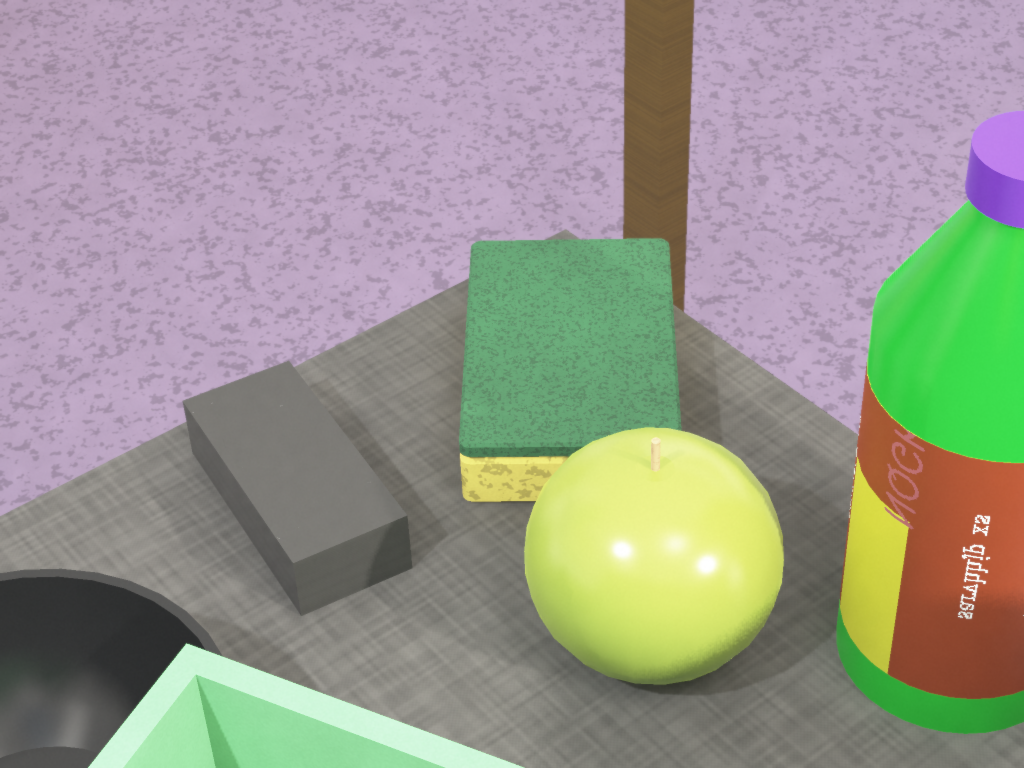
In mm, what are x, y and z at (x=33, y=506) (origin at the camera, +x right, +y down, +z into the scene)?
(-153, 39, 618)

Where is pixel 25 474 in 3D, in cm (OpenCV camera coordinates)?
(-45.0, 8.4, 178.6)

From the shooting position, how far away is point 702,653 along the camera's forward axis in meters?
0.52

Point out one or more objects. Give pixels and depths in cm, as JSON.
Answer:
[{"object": "block", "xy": [298, 487], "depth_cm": 58.7}]

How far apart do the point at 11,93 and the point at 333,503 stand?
5.997ft

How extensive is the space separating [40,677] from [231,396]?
0.12m

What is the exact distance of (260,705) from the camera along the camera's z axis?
0.40 meters

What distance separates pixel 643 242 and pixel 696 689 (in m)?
0.18

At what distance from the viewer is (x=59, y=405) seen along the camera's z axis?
185.8 cm

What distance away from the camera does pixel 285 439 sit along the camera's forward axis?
1.980ft

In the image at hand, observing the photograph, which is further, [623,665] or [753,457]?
[753,457]

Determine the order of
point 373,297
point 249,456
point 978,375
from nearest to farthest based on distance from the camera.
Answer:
1. point 978,375
2. point 249,456
3. point 373,297

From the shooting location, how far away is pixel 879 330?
0.48 meters

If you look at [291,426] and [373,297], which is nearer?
[291,426]

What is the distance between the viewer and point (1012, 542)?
0.49 meters

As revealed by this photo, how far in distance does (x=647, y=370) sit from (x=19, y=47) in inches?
75.10

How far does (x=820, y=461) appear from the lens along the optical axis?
0.62m

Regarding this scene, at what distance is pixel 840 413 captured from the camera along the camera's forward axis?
1.81 meters
